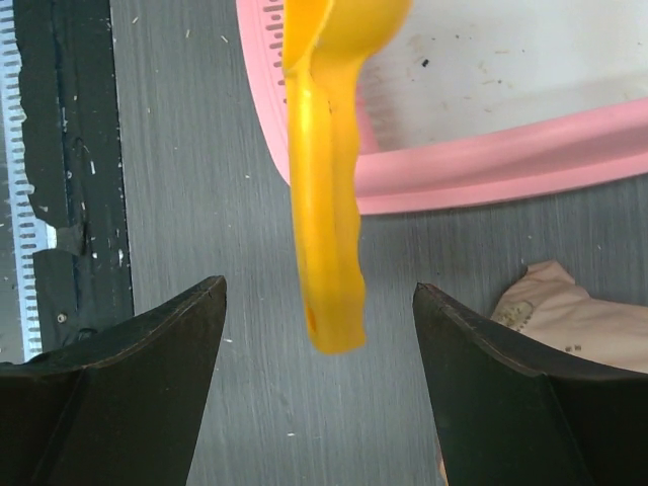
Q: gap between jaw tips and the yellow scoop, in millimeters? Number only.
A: 87
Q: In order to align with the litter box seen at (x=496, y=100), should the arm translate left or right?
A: right
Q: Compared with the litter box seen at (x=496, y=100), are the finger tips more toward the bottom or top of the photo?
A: bottom
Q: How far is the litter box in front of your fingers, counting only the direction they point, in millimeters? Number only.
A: 234
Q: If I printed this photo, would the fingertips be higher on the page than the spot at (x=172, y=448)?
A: yes
